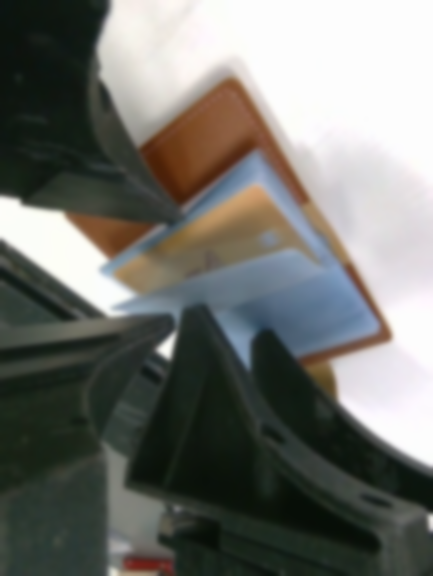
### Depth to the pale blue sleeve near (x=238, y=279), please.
16.3 cm

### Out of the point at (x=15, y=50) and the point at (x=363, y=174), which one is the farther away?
The point at (x=363, y=174)

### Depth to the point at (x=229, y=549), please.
9.3 cm

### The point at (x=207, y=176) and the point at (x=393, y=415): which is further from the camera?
The point at (x=393, y=415)

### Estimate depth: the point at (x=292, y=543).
8.1 cm

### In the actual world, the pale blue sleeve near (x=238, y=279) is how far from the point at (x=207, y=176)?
4.8 cm

